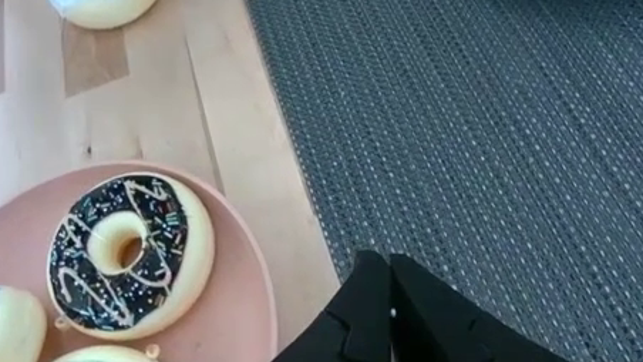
* **the spot at pixel (582,124) z-depth:** 25 centimeters
* **the spot at pixel (564,292) → the spot at pixel (554,33) length:** 16 centimeters
* **depth reading for the spot at pixel (189,305):** 23 centimeters
